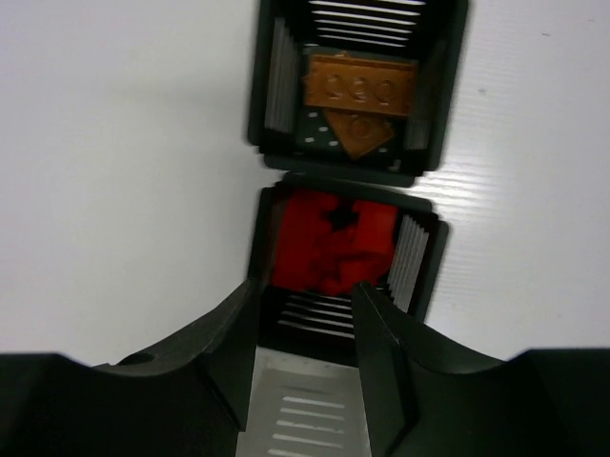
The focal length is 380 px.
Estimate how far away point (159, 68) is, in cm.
26.5
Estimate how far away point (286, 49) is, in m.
0.193
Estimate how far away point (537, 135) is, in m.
0.248
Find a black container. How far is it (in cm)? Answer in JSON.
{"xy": [369, 29], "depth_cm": 20.4}
